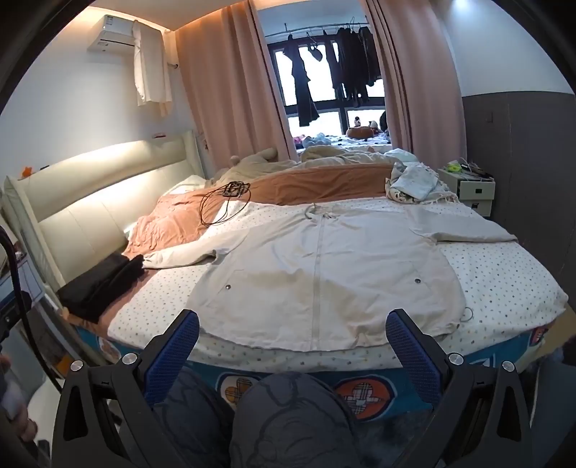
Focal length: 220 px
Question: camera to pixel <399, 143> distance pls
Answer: That's 62.7 inches.

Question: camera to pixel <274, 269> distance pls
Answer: That's 23.0 inches.

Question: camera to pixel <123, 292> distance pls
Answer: That's 24.1 inches.

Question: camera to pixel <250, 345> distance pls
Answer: That's 14.7 inches.

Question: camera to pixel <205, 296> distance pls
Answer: That's 20.8 inches.

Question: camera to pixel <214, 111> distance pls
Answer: That's 67.1 inches.

